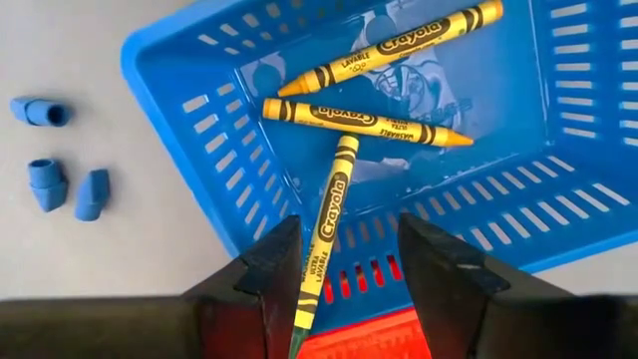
What is the distance between the camera and the blue basket located at [558, 150] (meters)? Number only. -> 0.146
For this image, determine the depth of the yellow crayon located at [329, 224]. Answer in meters. Number only. -> 0.124
Can you tell if point [173, 112] is more than 0.2 m away from the camera? True or false? -> False.
camera distance: point [376, 215] less than point [517, 224]? True or false? -> False.
